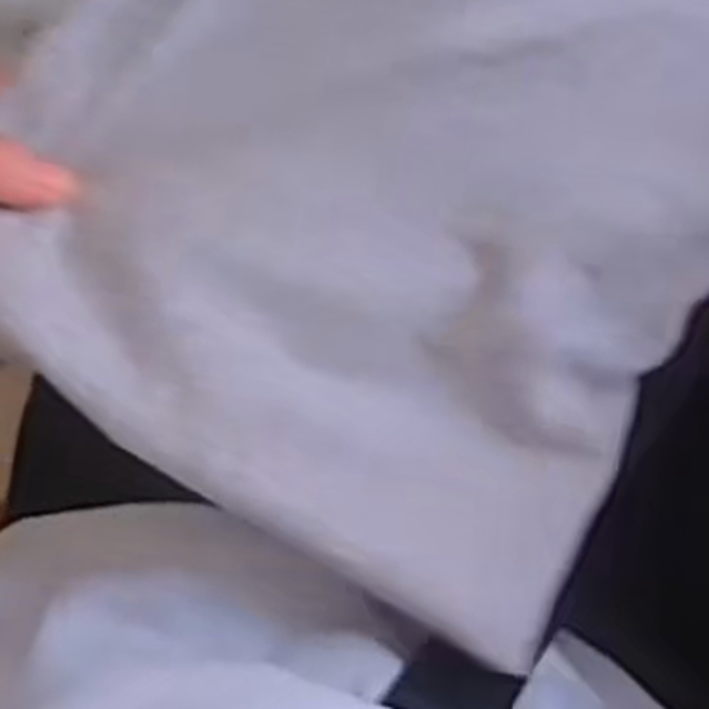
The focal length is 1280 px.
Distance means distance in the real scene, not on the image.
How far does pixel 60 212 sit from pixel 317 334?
0.08 meters

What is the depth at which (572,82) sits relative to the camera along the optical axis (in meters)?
0.37

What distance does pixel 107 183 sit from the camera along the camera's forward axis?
36.9cm

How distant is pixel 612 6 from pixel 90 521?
235mm

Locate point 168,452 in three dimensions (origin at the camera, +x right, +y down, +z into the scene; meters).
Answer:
(-0.052, 0.027, 0.360)

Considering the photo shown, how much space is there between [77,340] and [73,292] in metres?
0.01

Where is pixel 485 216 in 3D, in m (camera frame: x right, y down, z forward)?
(0.038, -0.041, 0.374)

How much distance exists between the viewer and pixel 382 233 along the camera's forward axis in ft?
1.22

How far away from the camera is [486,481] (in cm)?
38.7

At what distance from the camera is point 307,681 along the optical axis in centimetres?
36.5

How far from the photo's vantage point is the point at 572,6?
0.36 m

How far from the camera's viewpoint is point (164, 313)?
36.0cm

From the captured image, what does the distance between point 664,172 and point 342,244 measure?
0.10 meters

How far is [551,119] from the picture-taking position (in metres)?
0.37

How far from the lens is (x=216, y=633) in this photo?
38.0 cm

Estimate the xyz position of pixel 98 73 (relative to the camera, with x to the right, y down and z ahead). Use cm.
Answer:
(-7.7, -8.4, 37.6)

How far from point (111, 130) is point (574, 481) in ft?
0.58

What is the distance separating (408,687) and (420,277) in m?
0.12
